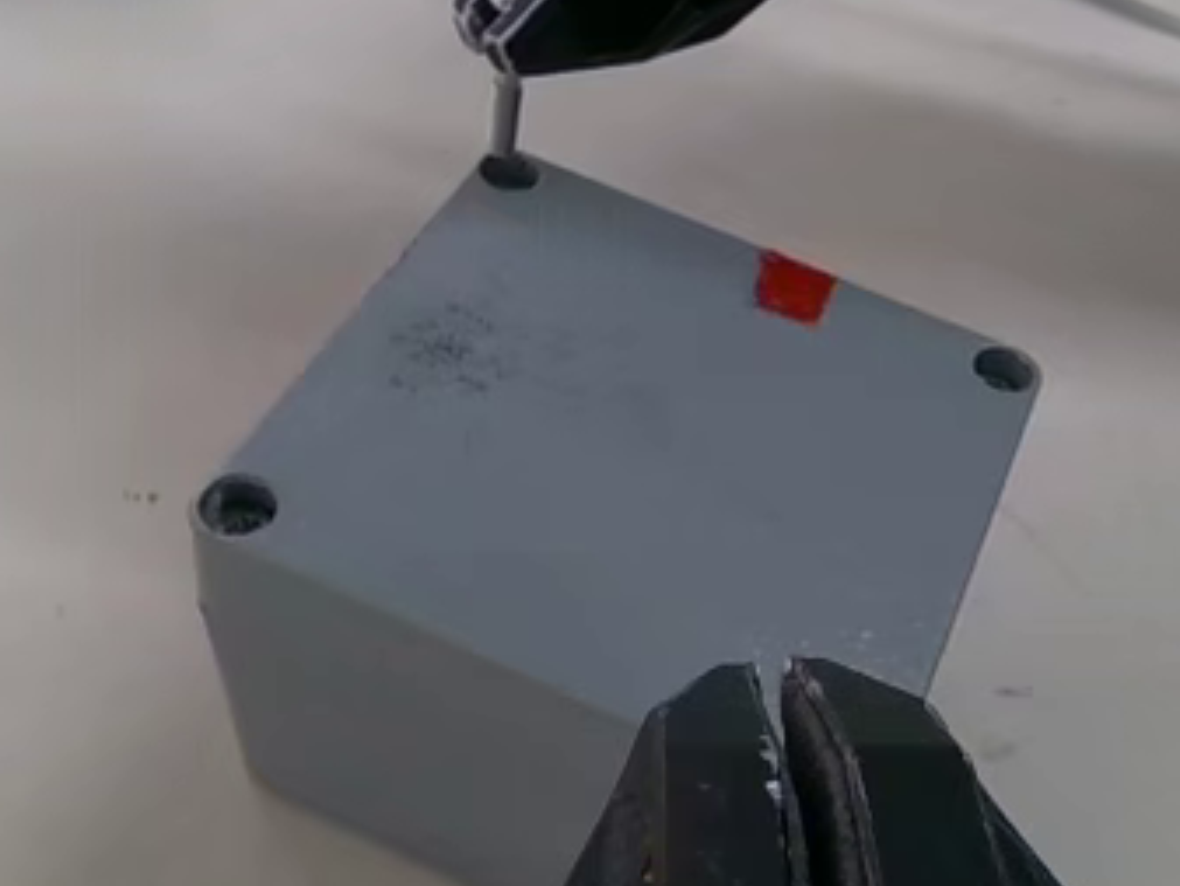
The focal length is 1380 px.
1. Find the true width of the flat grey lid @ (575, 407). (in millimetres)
72 millimetres
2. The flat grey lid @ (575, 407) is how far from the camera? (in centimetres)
15.0 centimetres
